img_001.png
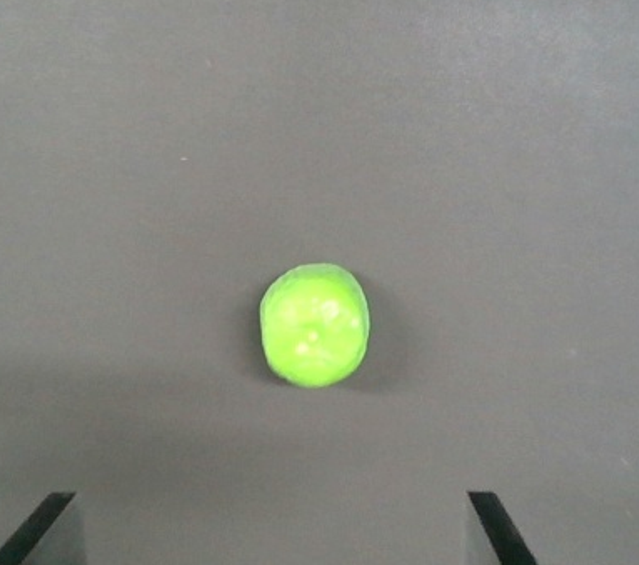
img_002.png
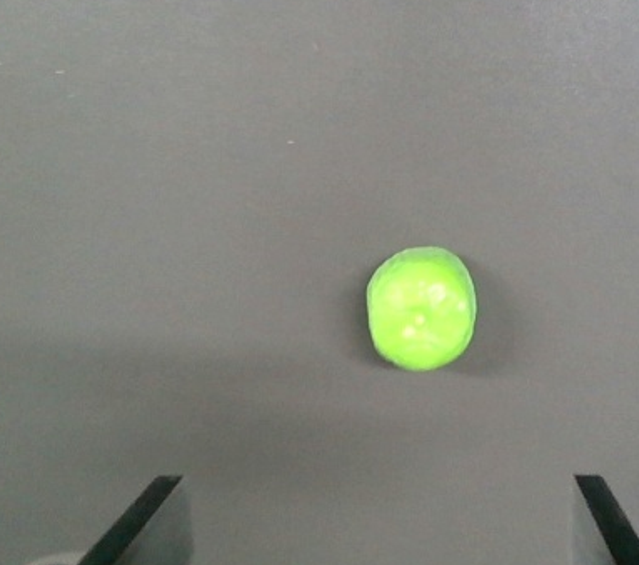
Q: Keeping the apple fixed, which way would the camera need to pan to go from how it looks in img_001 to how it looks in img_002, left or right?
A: left
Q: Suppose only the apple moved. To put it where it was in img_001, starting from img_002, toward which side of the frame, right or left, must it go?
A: left
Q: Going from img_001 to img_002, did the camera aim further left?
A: yes
